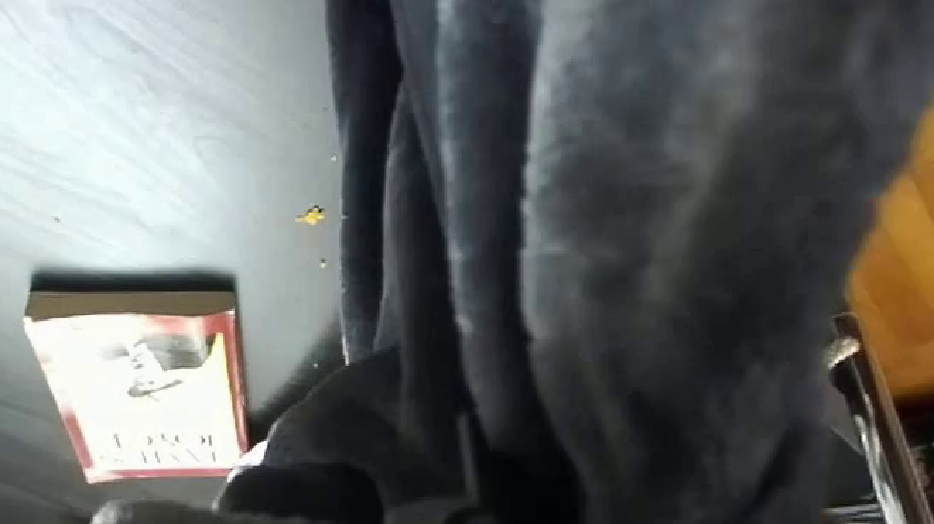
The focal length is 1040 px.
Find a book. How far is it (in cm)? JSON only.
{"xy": [136, 352], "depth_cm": 54.5}
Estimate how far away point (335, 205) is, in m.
0.48
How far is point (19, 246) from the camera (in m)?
0.50
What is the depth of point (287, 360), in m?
0.59
